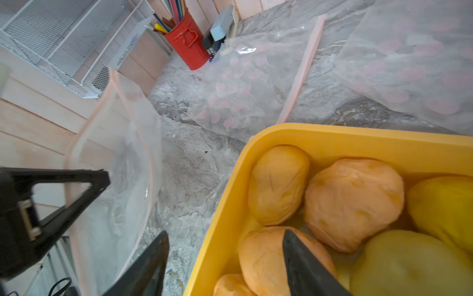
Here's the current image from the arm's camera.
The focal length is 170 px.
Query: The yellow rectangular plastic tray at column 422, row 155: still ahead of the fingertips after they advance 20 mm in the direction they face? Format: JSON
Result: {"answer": true}
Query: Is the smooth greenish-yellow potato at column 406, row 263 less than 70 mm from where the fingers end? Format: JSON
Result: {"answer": false}
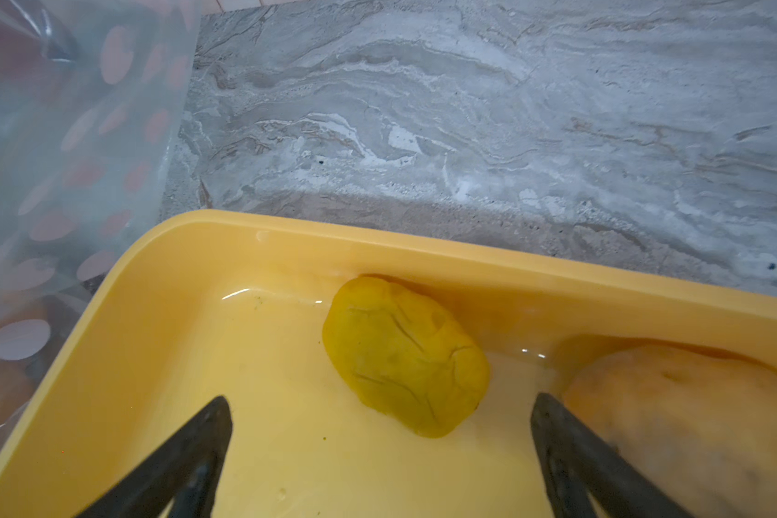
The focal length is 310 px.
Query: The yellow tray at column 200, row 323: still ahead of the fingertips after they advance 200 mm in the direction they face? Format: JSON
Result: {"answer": false}
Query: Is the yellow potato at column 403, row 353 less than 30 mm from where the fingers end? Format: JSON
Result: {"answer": false}
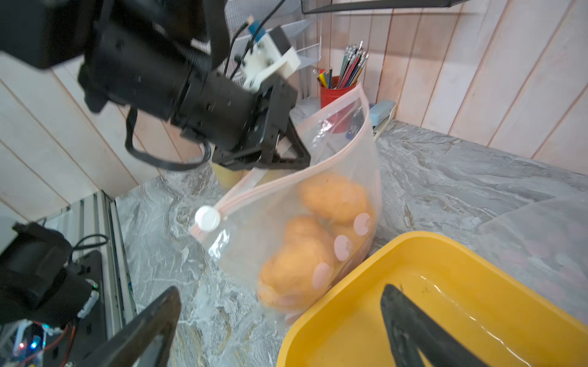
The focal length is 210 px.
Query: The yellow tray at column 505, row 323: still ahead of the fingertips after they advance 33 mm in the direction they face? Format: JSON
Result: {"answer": true}
